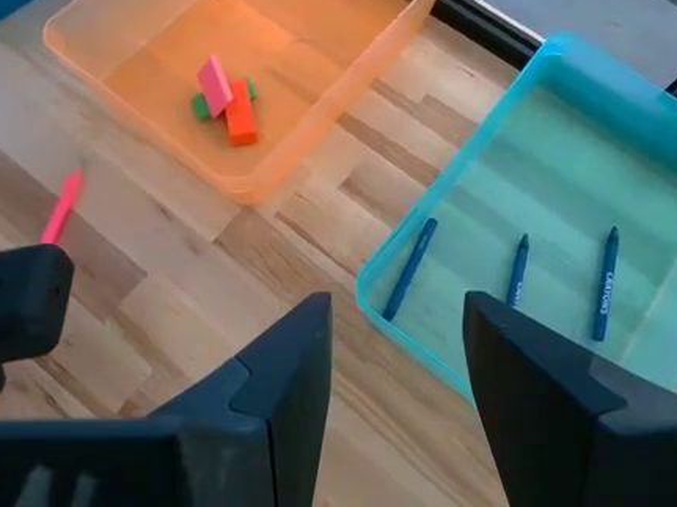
- Would pushing the pink eraser at 215,88 toward the gripper mean moving it rightward in the camera's view?
= yes
- If someone said the camera shows the pink eraser at 215,88 on the gripper's right, would you disagree or agree?
= disagree
- I want a half-size crop that includes the part of the teal bin at 592,156. Which half do I discard, right or left?
= left
